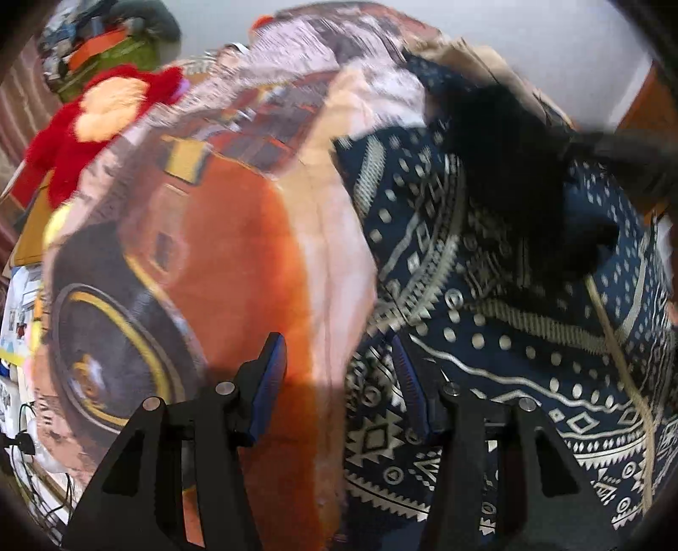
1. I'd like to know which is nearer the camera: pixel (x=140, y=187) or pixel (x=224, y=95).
Pixel (x=140, y=187).
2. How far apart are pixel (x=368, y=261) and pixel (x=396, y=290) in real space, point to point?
Around 0.033 meters.
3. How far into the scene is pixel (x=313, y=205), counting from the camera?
Around 0.184 meters.
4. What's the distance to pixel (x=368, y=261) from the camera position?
Around 0.191 meters.
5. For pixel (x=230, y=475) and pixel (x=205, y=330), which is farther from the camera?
Pixel (x=205, y=330).
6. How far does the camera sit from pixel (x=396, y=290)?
Around 0.171 meters.
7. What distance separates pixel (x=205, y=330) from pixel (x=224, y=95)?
Around 0.257 meters.
